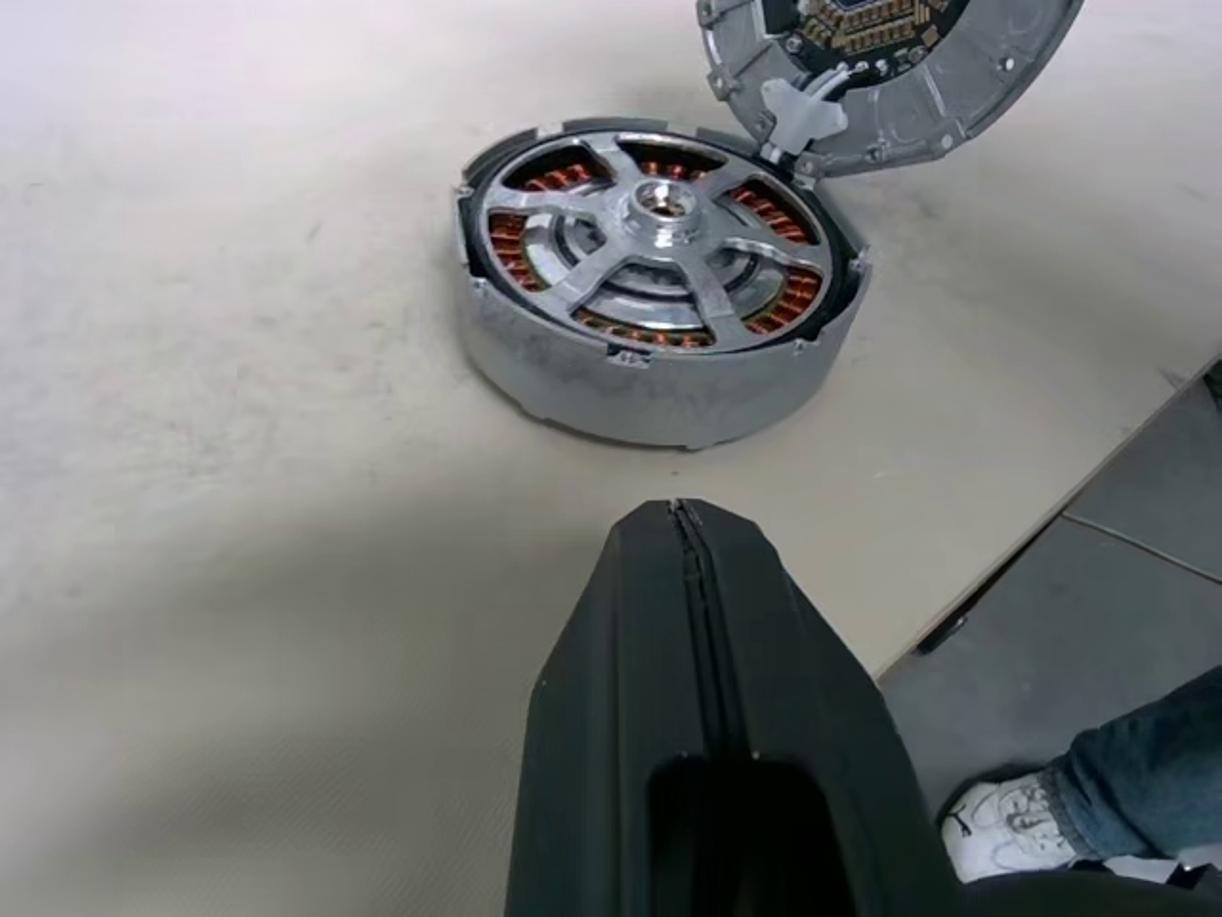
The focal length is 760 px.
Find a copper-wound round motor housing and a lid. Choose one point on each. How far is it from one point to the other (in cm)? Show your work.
Copper-wound round motor housing: pixel (669, 295), depth ≈ 15.9 cm
Lid: pixel (846, 86), depth ≈ 17.8 cm
Offset in the image plane ≈ 7.0 cm
Depth offset = 17.8 − 15.9 = 1.9 cm
Distance = √(offset in the image plane² + depth offset²) = √(7.0² + 1.9²) = 7.3 cm
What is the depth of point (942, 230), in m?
0.228
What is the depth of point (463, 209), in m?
0.169
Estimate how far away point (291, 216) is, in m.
0.200
